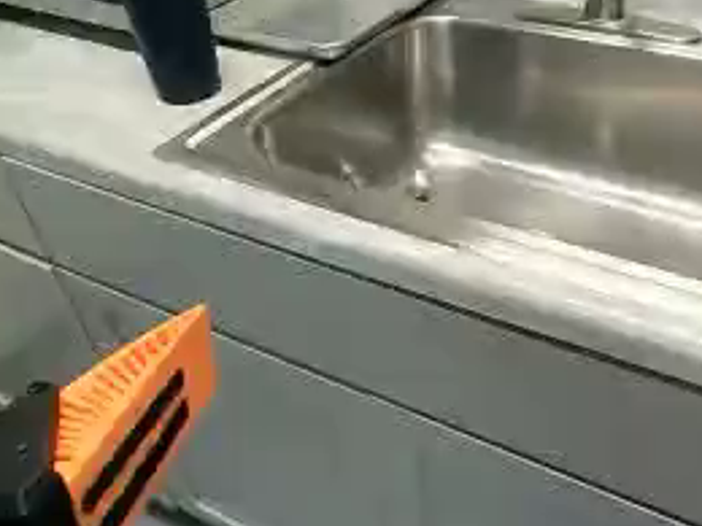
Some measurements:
Input: Would you say the sink at <544, 136> or the dark cup at <168, 14> is farther from the camera?
Output: the sink
Input: Camera distance of the shallow metal tray at <284, 22>?
Output: about 86.7 centimetres
Input: distance from camera to the surface at <382, 203>?
Output: about 55.2 centimetres
